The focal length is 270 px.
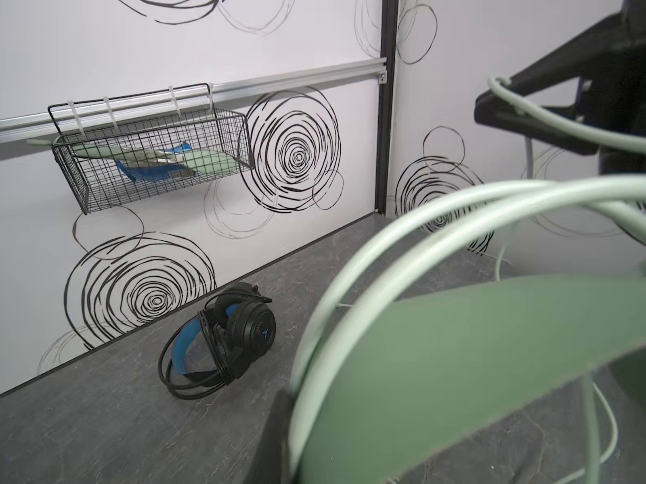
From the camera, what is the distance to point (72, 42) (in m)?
0.403

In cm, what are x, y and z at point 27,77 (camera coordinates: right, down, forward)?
(-46.3, -24.1, 38.5)

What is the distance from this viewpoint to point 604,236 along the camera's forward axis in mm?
588

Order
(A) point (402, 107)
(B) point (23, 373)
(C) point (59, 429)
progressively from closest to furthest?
(C) point (59, 429), (B) point (23, 373), (A) point (402, 107)

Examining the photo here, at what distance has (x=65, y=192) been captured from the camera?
0.466m

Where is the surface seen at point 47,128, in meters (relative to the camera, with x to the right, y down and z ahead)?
(-0.438, -0.168, 0.392)

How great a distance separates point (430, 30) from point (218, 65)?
0.520 meters

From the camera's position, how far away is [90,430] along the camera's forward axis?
406 millimetres

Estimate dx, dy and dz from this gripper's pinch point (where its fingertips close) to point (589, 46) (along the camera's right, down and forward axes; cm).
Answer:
(16.7, -16.1, 8.6)

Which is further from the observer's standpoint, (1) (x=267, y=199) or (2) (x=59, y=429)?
(1) (x=267, y=199)

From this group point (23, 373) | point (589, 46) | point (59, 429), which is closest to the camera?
point (589, 46)

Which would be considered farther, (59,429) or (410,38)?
(410,38)

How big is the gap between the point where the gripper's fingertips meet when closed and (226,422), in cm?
41.4

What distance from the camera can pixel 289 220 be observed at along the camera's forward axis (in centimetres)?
80.0

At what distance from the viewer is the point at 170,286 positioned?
645 millimetres

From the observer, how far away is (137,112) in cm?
46.0

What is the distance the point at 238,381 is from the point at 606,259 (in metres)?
0.755

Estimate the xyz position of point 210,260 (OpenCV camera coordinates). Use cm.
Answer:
(-29.9, 4.7, 68.8)

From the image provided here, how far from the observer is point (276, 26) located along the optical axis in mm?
591

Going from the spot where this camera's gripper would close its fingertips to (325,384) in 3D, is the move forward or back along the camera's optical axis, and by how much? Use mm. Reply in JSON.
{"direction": "back", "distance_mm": 20}

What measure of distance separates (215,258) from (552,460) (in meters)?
0.699

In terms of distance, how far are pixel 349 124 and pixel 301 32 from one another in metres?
0.260

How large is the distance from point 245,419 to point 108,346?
1.222 ft

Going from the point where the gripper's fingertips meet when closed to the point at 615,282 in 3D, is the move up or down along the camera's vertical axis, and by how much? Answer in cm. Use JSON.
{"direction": "up", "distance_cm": 4.3}

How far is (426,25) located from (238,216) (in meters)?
0.648

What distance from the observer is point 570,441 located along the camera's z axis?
385 millimetres

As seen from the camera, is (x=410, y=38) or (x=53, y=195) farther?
(x=410, y=38)
